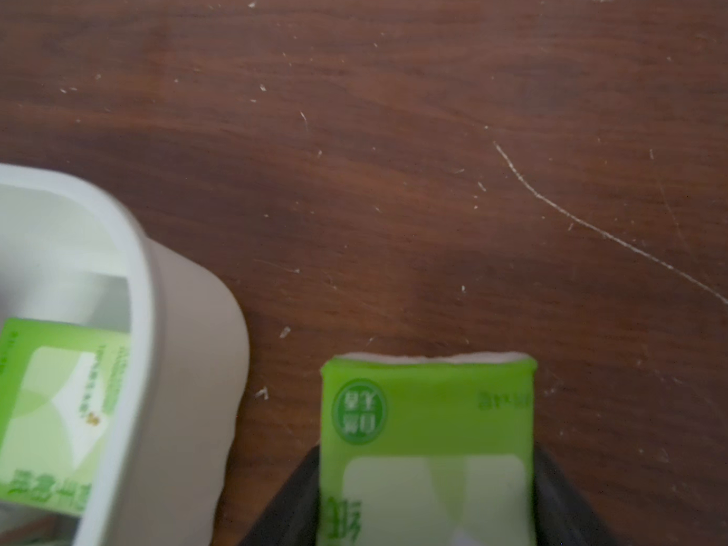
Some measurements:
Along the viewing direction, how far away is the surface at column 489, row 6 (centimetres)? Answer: approximately 17.2 centimeters
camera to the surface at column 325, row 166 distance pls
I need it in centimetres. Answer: approximately 17.1 centimeters
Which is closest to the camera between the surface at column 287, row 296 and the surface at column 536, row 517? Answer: the surface at column 536, row 517
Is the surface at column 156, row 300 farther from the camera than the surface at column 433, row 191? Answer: nope
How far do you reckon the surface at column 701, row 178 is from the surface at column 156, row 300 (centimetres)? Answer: approximately 19.5 centimeters
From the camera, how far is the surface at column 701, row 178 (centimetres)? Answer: approximately 12.7 centimeters
